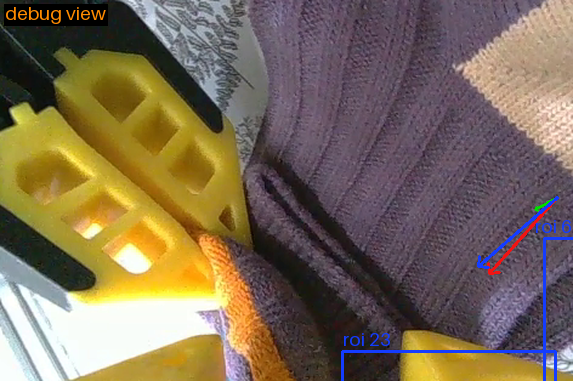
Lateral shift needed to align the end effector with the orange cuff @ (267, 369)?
Left 0.009 metres.
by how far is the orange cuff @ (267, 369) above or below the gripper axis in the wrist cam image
Down 0.004 metres.
